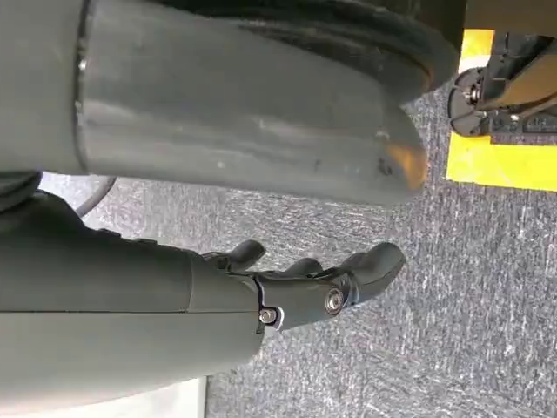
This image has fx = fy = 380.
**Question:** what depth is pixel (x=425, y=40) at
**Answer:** Roughly 90 millimetres.

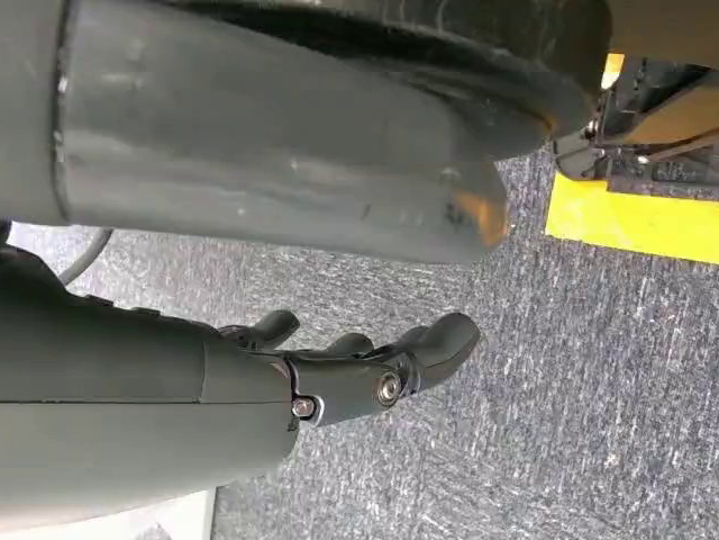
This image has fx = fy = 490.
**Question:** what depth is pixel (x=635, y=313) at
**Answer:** Roughly 590 millimetres.

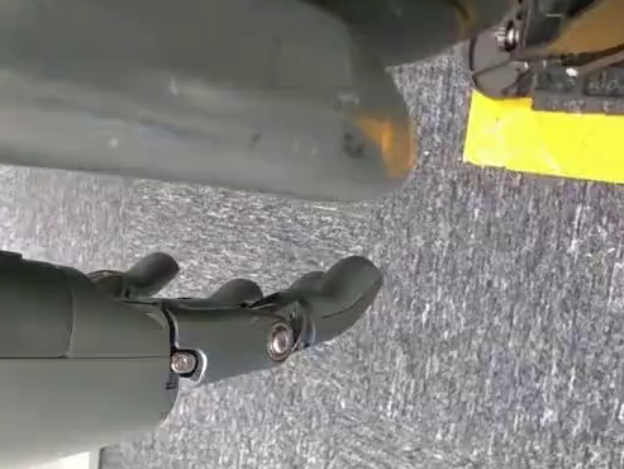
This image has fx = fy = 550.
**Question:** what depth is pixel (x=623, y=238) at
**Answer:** Roughly 593 millimetres.

